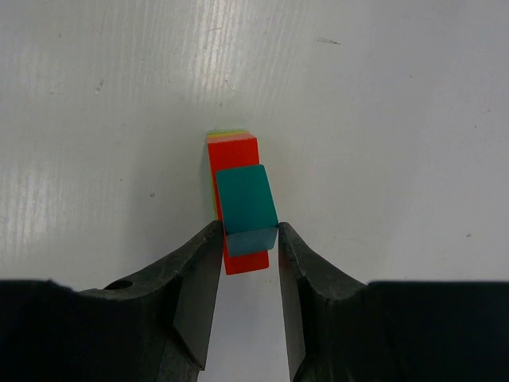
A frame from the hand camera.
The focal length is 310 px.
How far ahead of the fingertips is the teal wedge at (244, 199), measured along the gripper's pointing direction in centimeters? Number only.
1.3
